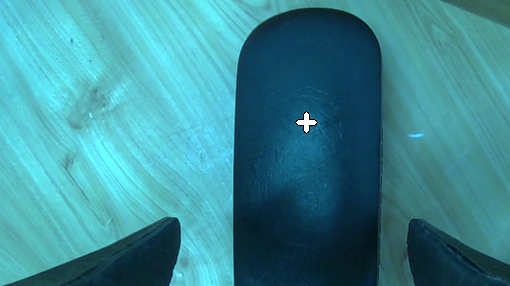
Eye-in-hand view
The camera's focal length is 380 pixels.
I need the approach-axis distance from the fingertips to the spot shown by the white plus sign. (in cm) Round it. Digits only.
3

